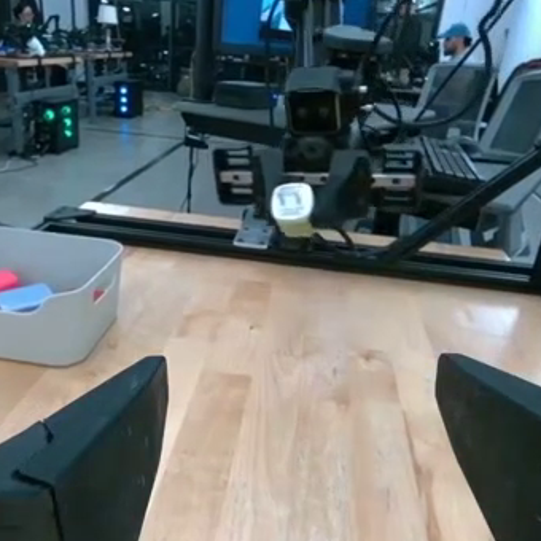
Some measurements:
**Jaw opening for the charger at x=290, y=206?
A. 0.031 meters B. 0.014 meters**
A

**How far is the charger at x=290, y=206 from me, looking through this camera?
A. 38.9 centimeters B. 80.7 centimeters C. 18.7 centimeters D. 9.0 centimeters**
A

